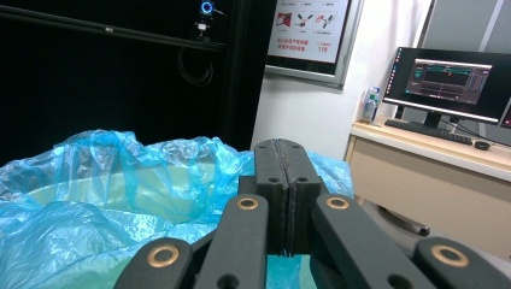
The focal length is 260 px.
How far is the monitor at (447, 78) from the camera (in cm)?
146.8
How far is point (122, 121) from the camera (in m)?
1.358
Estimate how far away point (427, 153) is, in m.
1.247
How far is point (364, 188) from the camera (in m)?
1.512
